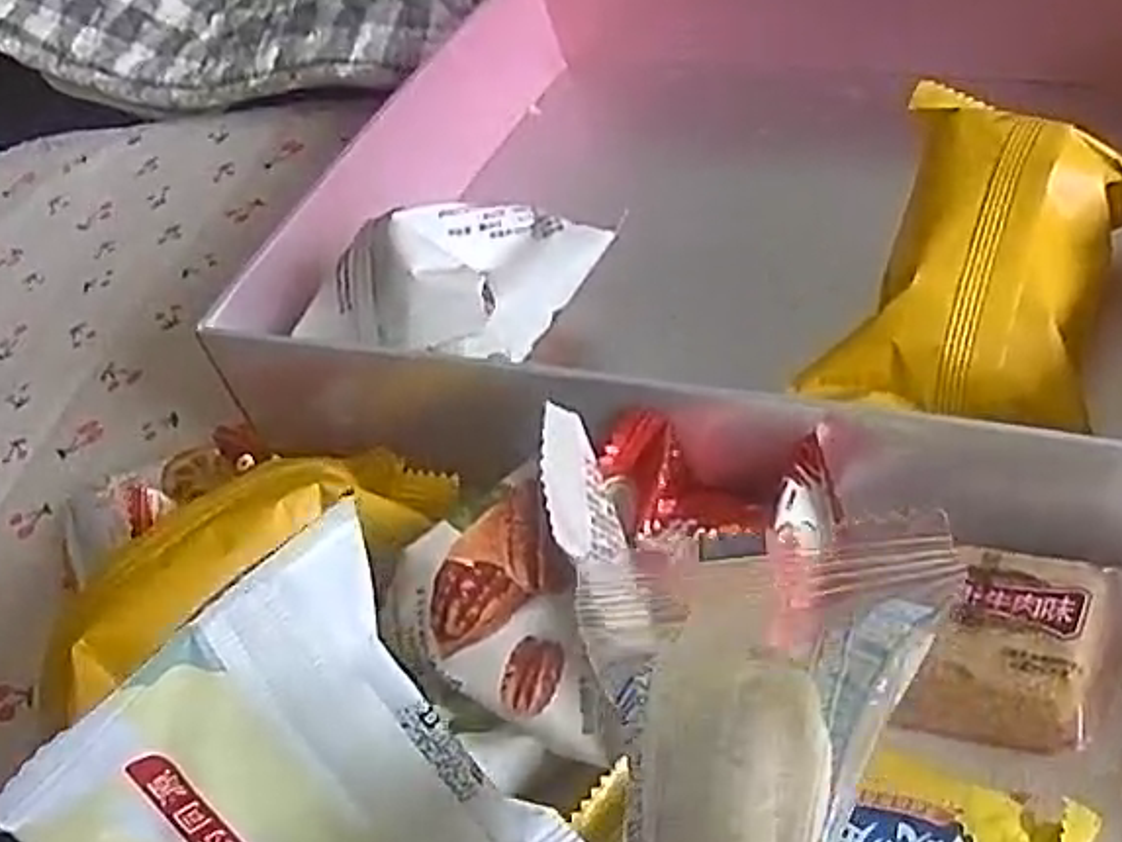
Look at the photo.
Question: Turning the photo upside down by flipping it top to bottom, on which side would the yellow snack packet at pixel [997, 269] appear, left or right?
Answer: right

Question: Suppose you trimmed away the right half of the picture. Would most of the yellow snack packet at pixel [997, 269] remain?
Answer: no

